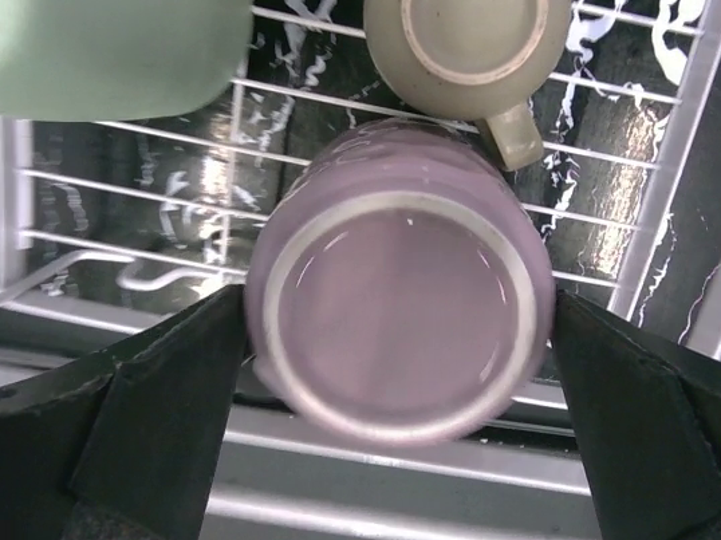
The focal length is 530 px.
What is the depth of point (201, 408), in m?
0.12
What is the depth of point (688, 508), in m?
0.08
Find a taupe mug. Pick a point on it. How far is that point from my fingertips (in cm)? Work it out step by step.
Where the fingertips would meet: at (395, 304), depth ≈ 14.9 cm
Taupe mug: at (471, 10), depth ≈ 14.3 cm
Ahead = object depth - fingertip depth = 14.3 - 14.9 = -0.6 cm
Right of the fingertips ≈ 2.1 cm
Down from the fingertips ≈ -8.1 cm
Total distance = sqrt(ahead^2 + right^2 + down^2) = sqrt((-0.6)^2 + 2.1^2 + (-8.1)^2) = 8.4 cm
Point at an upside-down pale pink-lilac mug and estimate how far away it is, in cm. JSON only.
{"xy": [400, 298], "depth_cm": 13.0}
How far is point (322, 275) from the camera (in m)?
0.13
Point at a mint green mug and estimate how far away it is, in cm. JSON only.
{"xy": [95, 3], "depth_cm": 10.8}
